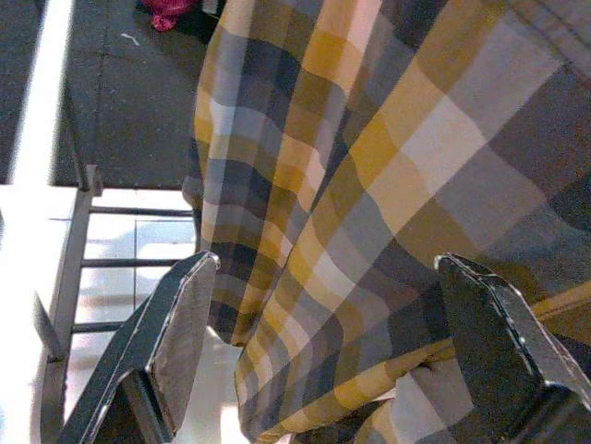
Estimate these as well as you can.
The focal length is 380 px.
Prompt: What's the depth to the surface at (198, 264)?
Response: 9.4 centimetres

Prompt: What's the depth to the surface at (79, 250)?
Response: 74.0 centimetres

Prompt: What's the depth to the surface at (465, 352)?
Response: 9.4 centimetres

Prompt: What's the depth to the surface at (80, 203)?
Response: 79.0 centimetres

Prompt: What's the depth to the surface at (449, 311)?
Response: 10.3 centimetres

